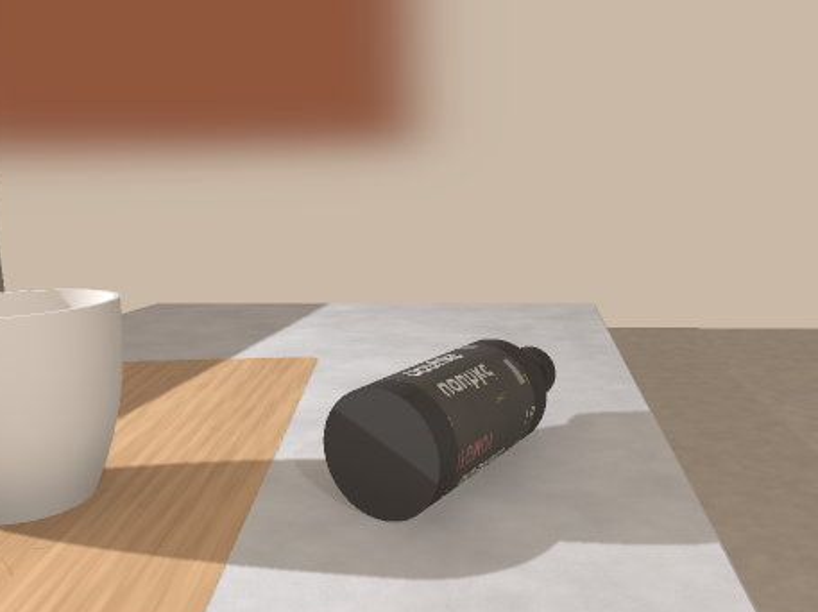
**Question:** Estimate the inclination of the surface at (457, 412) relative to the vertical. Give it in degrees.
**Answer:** 33

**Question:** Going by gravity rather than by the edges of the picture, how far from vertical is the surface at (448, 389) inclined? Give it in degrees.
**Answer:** 54

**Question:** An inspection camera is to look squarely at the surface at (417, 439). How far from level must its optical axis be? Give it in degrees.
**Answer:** 0

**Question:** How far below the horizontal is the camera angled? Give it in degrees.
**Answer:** 9

